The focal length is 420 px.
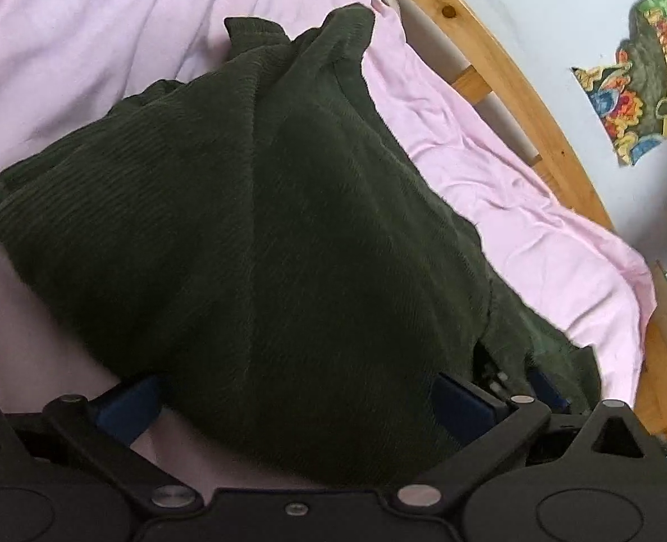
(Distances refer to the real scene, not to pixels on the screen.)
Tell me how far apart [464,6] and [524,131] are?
216 mm

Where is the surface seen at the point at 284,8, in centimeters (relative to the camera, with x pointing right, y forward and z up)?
(-4.0, 32.3, 23.7)

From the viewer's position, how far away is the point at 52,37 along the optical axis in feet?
0.469

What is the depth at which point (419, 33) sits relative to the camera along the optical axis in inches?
20.87

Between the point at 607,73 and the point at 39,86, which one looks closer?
the point at 39,86

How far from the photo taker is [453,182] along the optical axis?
1.537ft

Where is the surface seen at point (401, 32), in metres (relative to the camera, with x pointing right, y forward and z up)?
(0.096, 0.487, 0.314)

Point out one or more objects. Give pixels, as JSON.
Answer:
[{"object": "dark green corduroy garment", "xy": [247, 236]}]

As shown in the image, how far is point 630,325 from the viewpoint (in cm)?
55.4

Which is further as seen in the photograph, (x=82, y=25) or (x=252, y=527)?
(x=82, y=25)

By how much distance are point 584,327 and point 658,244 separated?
46.0 centimetres

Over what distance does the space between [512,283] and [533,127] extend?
0.921 ft

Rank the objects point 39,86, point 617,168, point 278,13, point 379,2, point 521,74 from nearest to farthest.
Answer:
1. point 39,86
2. point 278,13
3. point 379,2
4. point 521,74
5. point 617,168

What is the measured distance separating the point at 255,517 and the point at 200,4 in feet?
0.883

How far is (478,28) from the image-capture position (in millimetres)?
505

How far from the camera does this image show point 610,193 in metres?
0.701

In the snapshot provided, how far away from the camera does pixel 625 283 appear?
615mm

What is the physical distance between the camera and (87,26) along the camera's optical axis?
156 mm
